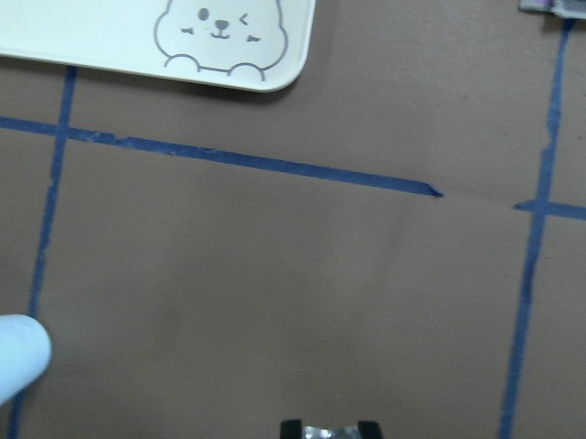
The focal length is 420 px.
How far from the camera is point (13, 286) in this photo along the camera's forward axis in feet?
1.20

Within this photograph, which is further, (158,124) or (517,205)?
(158,124)

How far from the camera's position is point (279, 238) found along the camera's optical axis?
344mm

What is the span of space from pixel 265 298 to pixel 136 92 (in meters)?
0.20

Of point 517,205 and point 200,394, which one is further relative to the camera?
point 200,394

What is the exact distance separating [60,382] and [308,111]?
31.0 centimetres

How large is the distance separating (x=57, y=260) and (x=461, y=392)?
0.35 metres

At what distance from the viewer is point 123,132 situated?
359 mm

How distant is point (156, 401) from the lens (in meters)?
0.35

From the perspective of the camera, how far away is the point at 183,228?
35.2 cm

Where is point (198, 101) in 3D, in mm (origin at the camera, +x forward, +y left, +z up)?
(353, 80, 98)

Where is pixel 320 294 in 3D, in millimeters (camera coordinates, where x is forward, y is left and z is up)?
(339, -22, -62)

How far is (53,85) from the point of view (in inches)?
14.42

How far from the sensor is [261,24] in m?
0.35

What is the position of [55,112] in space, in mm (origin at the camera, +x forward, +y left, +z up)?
(365, 206, 92)

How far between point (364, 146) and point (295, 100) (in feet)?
0.22

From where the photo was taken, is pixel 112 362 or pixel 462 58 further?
pixel 112 362

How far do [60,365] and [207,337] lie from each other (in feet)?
0.43

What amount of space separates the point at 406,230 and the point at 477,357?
11.1 cm

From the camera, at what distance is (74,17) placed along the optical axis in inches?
14.33

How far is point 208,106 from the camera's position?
0.35 meters
